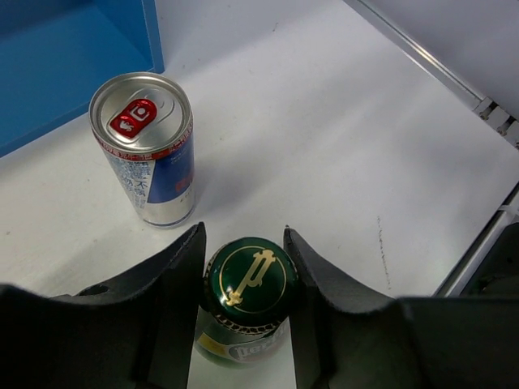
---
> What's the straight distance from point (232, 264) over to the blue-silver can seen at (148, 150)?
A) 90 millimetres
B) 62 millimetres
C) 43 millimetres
A) 90 millimetres
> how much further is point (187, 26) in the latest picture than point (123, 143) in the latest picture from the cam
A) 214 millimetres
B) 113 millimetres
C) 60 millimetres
A) 214 millimetres
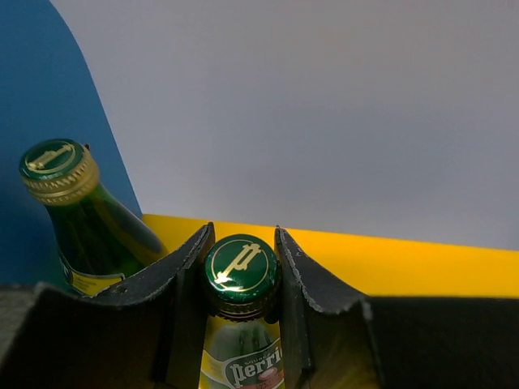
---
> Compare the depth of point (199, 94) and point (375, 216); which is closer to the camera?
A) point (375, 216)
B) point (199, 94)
B) point (199, 94)
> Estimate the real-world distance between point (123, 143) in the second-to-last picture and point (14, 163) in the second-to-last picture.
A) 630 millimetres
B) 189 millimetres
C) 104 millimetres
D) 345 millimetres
B) 189 millimetres
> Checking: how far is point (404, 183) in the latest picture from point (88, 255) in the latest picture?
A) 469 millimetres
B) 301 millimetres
A) 469 millimetres
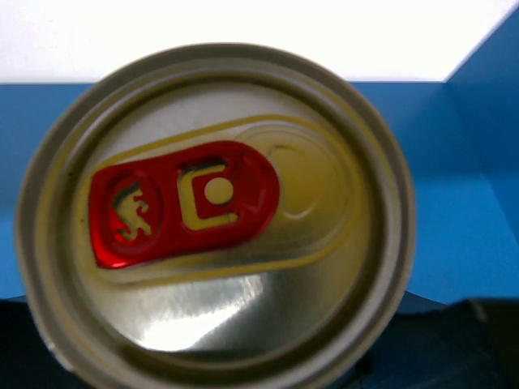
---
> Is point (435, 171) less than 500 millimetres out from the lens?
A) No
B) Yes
B) Yes
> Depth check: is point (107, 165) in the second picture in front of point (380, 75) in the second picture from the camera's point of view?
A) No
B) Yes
B) Yes
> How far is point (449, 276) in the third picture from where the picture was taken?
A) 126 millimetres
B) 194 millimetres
B) 194 millimetres
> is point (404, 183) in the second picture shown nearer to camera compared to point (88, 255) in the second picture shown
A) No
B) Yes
A) No
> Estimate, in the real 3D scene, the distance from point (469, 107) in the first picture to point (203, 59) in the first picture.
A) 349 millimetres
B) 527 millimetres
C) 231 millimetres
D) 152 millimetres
A) 349 millimetres
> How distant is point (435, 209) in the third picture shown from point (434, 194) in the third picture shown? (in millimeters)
11 millimetres.
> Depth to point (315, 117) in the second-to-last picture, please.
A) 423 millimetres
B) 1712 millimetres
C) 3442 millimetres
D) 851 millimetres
A) 423 millimetres
